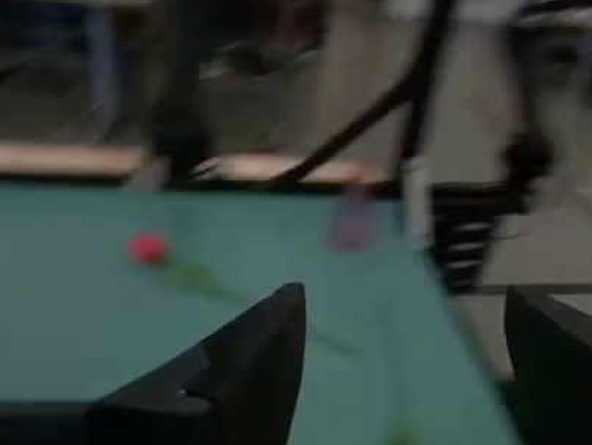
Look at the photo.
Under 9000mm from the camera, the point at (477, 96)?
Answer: yes
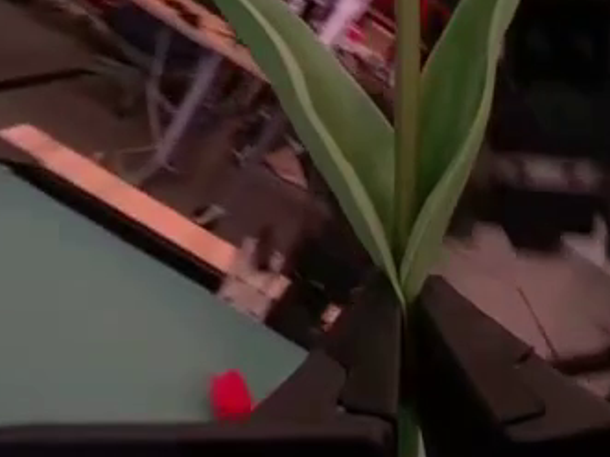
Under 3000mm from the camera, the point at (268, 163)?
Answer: no
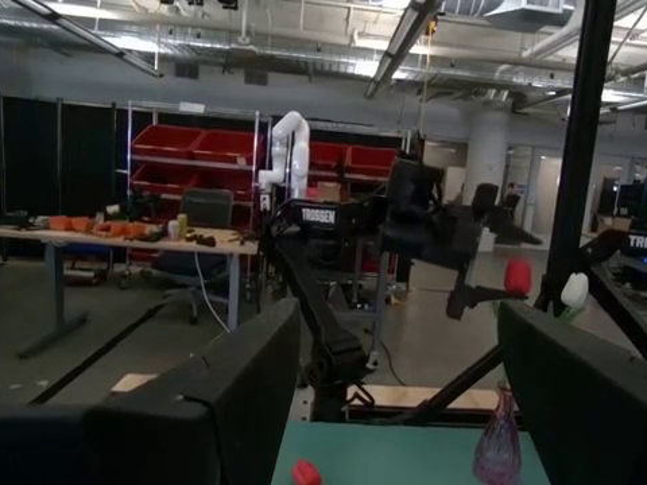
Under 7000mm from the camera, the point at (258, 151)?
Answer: yes
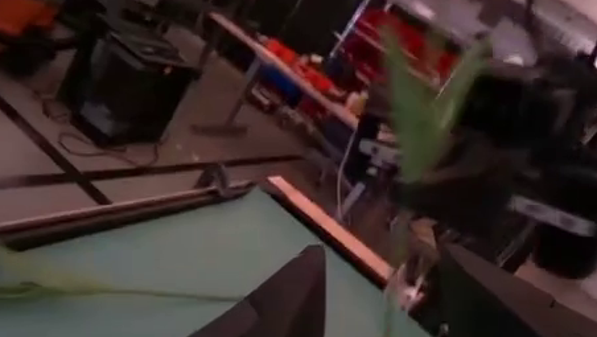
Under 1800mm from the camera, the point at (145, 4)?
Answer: no
